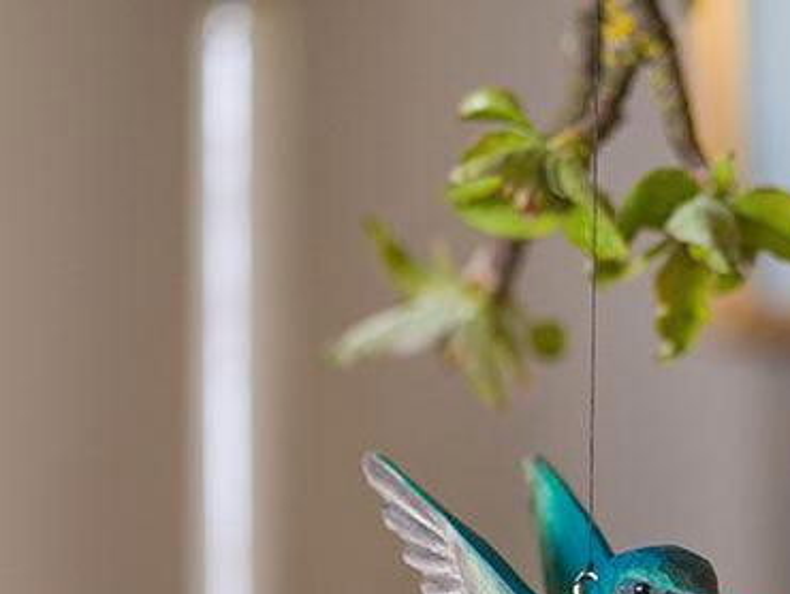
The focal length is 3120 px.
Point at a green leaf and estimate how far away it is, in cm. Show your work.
Pixel: (406, 325)
Endpoints: (329, 355), (472, 300)
Span in pixels = √((472 − 329)² + (355 − 300)²) = 153 px
True span ≈ 3.5 cm
Distance from the camera = focal length × true span / span in pixels = 3120 × 3.5 / 153 = 71.4 cm
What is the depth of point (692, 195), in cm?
64.2
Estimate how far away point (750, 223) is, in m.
0.64
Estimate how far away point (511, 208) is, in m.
0.65
